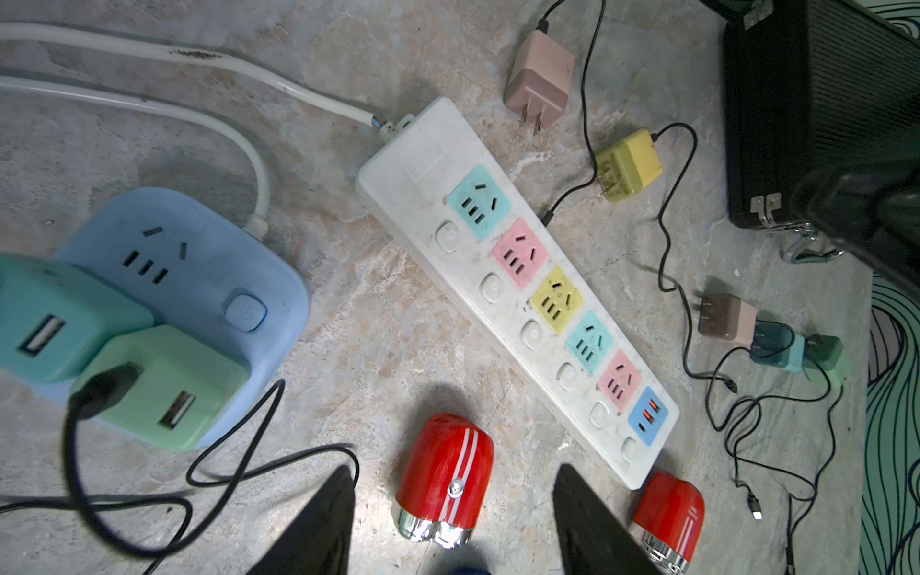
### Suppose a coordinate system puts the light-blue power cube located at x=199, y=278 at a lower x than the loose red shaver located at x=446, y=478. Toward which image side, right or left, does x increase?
right

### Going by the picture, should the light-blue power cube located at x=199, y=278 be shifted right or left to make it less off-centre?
right

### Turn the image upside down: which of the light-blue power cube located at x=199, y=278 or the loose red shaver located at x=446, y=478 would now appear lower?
the light-blue power cube

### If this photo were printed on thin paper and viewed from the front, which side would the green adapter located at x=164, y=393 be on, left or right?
left

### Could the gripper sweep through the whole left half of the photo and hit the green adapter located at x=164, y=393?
yes

